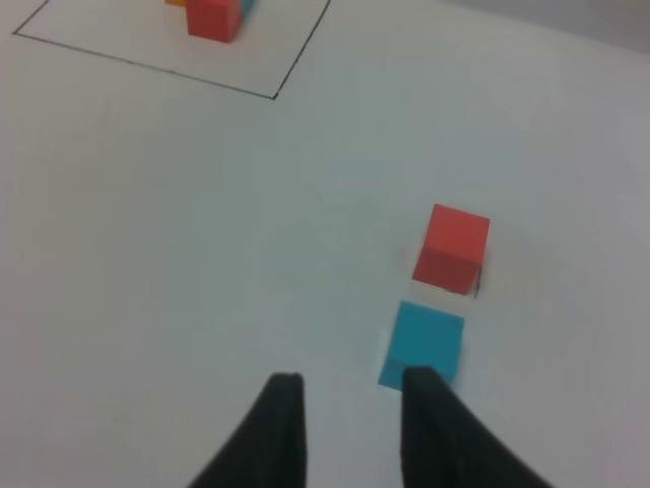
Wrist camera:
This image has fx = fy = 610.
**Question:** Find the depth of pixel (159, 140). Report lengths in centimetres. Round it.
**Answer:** 50 centimetres

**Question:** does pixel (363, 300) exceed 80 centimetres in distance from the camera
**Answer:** no

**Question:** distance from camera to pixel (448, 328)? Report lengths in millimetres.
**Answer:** 370 millimetres

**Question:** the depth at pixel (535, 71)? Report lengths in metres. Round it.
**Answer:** 0.60 metres

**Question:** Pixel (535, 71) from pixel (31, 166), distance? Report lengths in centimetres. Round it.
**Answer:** 46 centimetres

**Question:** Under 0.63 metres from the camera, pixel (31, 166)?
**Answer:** yes

